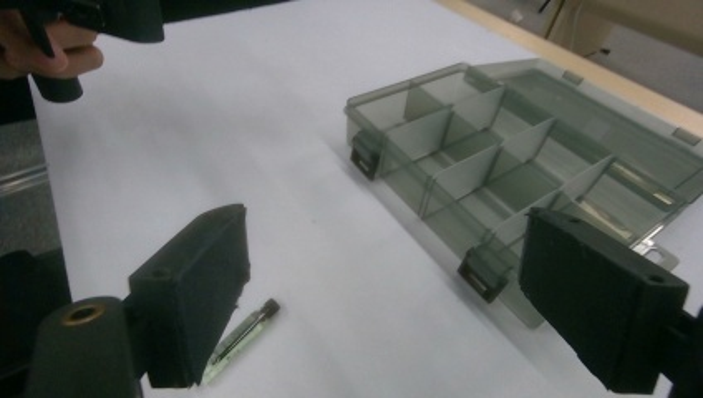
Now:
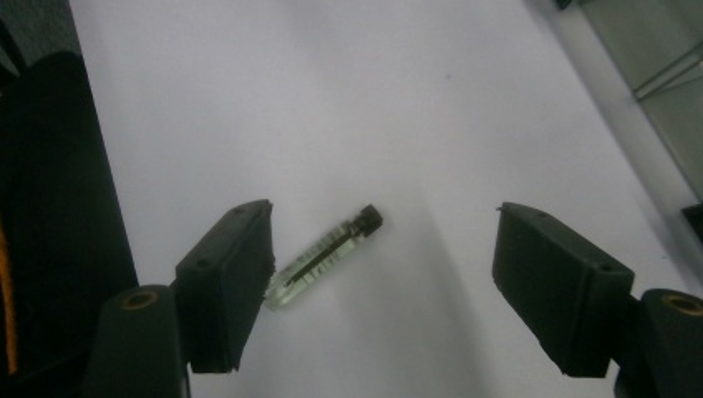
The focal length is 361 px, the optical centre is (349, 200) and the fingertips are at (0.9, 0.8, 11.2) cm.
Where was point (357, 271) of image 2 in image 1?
[265, 345]
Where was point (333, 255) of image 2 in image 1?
[247, 337]
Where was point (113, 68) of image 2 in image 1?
[82, 237]
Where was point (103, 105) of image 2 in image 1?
[71, 255]
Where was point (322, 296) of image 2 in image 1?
[240, 368]
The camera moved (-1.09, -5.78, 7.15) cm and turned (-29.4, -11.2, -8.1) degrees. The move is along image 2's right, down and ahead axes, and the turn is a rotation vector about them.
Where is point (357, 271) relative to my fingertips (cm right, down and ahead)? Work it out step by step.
Match in image 1: (265, 345)
Lens distortion: small
Corrected for the turn = (265, 345) rotated by (29.4, 11.2, 8.1) degrees = (336, 144)
Disparity in y = 144 - 271 = -127 px
Pixels from centre = 144 - 200 = -56 px
Depth = (focal length × move down - pixels from centre × move ahead) / disparity = (361 × (-5.78) - (-56) × 7.15) / (-127) = (-2086.58 - (-400.4)) / (-127) = -1686.18 / (-127) = 13.3 cm
Right of the camera = (x - centre x) × depth / focal length = (357 - 349) × 13.3 / 361 = 0.3 cm
Down from the camera = (y - centre y) × depth / focal length = (271 - 200) × 13.3 / 361 = 2.6 cm
From the fingertips = (right, down, depth) - fingertips = (0.3, 2.6, 13.3) - (0.9, 0.8, 11.2) = (-0.6, 1.8, 2.1) cm
Between the fingers? no
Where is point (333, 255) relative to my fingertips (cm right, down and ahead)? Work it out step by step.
Match in image 1: (247, 337)
Lens distortion: small
Corrected for the turn = (247, 337) rotated by (29.4, 11.2, 8.1) degrees = (320, 134)
Disparity in y = 134 - 255 = -121 px
Pixels from centre = 134 - 200 = -66 px
Depth = (focal length × move down - pixels from centre × move ahead) / disparity = (361 × (-5.78) - (-66) × 7.15) / (-121) = (-2086.58 - (-471.9)) / (-121) = -1614.68 / (-121) = 13.3 cm
Right of the camera = (x - centre x) × depth / focal length = (333 - 349) × 13.3 / 361 = -0.6 cm
Down from the camera = (y - centre y) × depth / focal length = (255 - 200) × 13.3 / 361 = 2.0 cm
From the fingertips = (right, down, depth) - fingertips = (-0.6, 2.0, 13.3) - (0.9, 0.8, 11.2) = (-1.5, 1.2, 2.1) cm
Between the fingers? no
